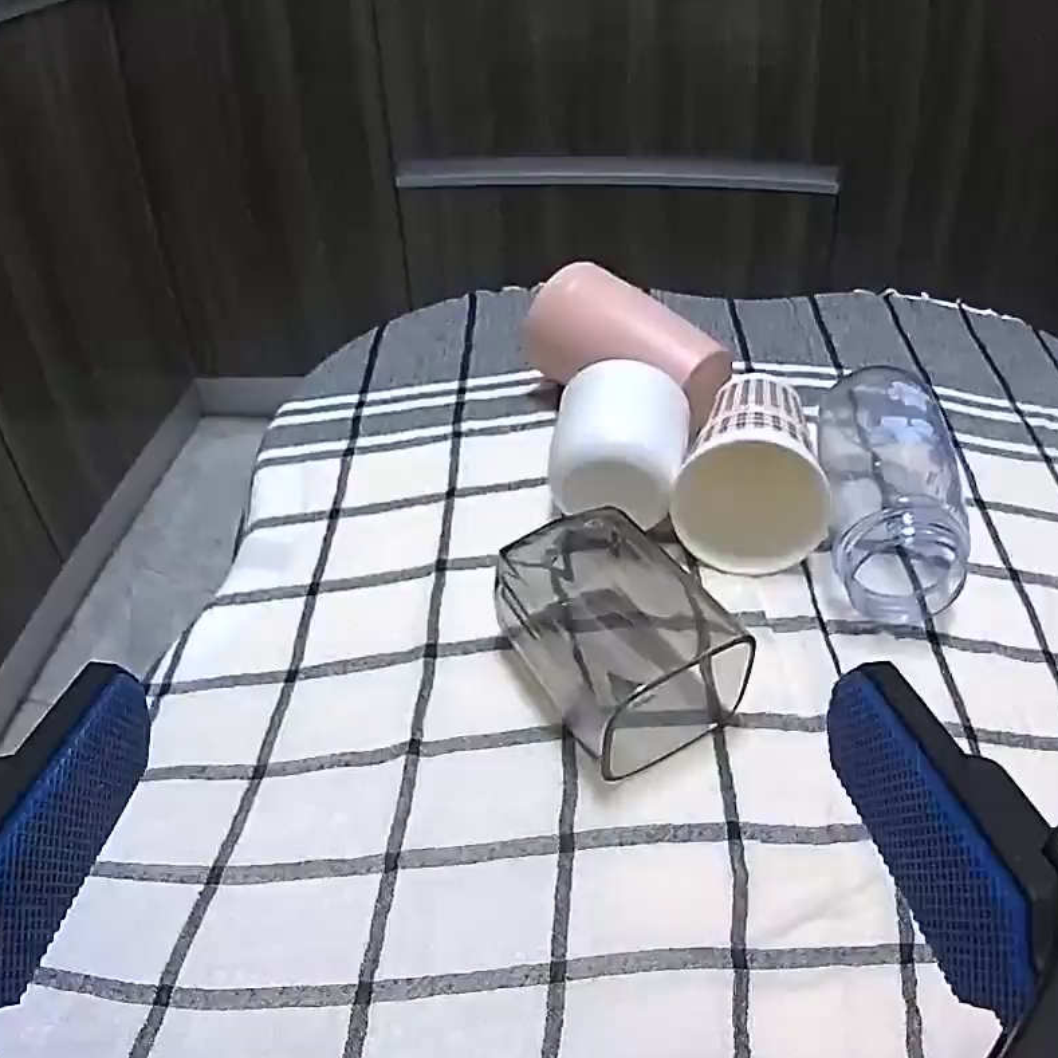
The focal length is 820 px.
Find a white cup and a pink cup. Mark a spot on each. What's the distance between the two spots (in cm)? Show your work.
White cup: pixel (620, 441), depth ≈ 36.6 cm
Pink cup: pixel (590, 315), depth ≈ 45.4 cm
Gap in the image plane ≈ 7.0 cm
Depth gap = 45.4 − 36.6 = 8.8 cm
Total distance = √(gap in the image plane² + depth gap²) = √(7.0² + 8.8²) = 11.2 cm
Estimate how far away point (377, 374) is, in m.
0.54
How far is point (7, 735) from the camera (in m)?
0.82
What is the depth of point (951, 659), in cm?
31.5
